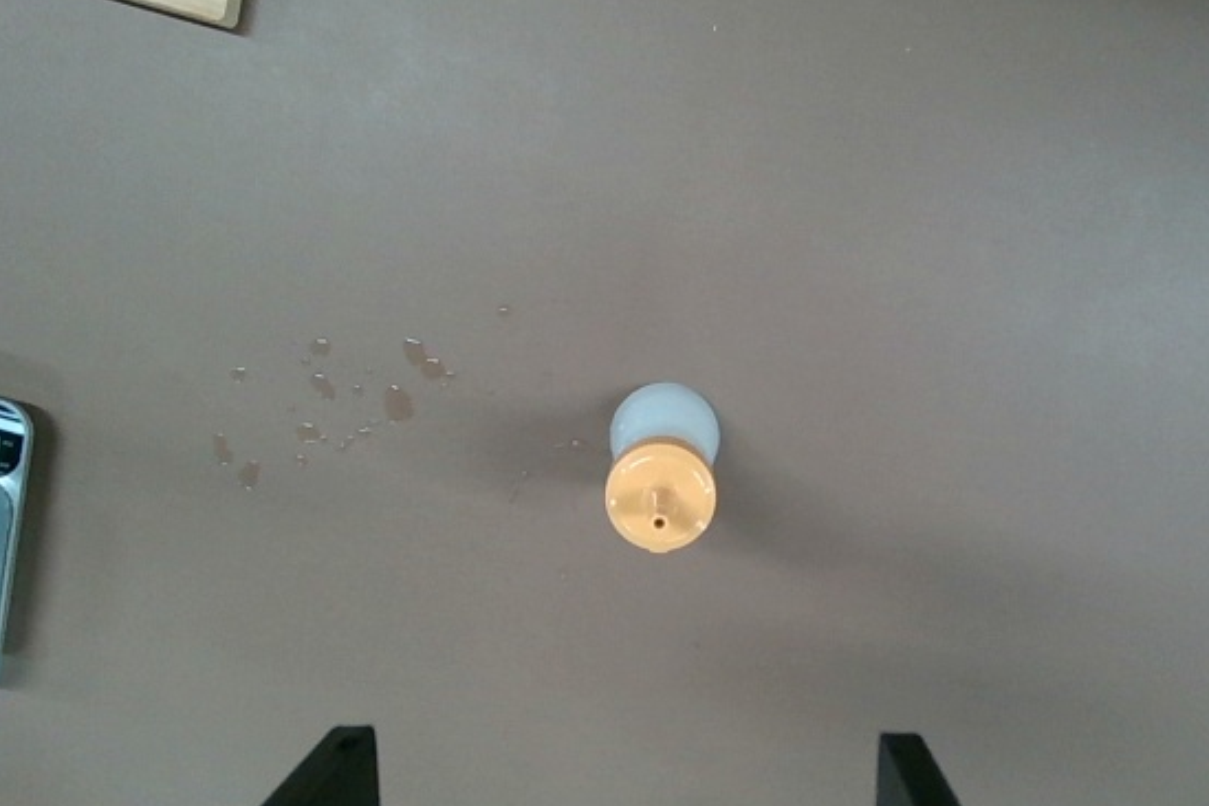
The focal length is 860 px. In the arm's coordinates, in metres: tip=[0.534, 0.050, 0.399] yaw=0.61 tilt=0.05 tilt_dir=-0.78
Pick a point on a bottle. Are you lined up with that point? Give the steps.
Bottle: at (659, 472)
Going straight down, the gripper lands at: (658, 482)
Offset right in the picture ≈ 0.000 m
Offset up in the picture ≈ 0.006 m
Picture right, in the arm's axes = (cos(yaw), sin(yaw)) = (cos(0.61), sin(0.61)) = (0.820, 0.573)
Picture up, in the arm's axes = (-sin(yaw), cos(yaw)) = (-0.573, 0.820)
Move = offset right * picture right + offset up * picture up = 0.000 * (0.820, 0.573) + 0.006 * (-0.573, 0.820) = (-0.003, 0.005) m
Goal = tip + move = (0.534, 0.050) + (-0.003, 0.005) = (0.531, 0.055) m
Length of the move = sqrt((-0.003)^2 + 0.005^2) = 0.006 m
Lined up (within 0.02 m)? 0.006 < 0.02, so yes
